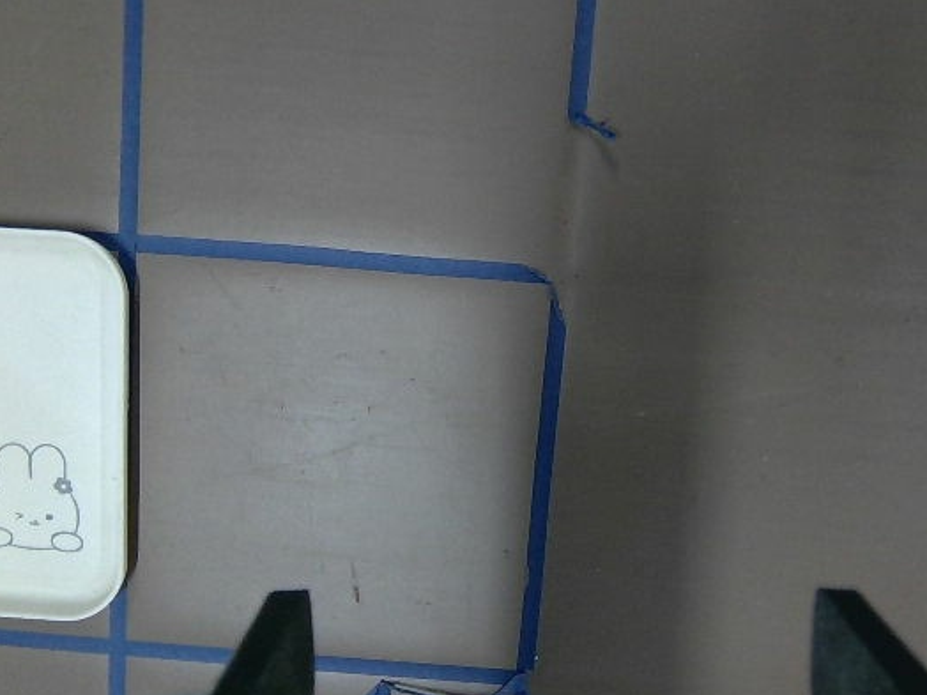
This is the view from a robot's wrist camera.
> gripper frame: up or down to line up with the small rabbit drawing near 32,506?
down
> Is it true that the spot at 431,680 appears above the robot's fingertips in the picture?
no
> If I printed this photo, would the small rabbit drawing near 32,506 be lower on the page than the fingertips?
no
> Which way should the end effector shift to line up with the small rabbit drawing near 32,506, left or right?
left
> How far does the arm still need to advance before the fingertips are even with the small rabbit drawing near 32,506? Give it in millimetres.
300
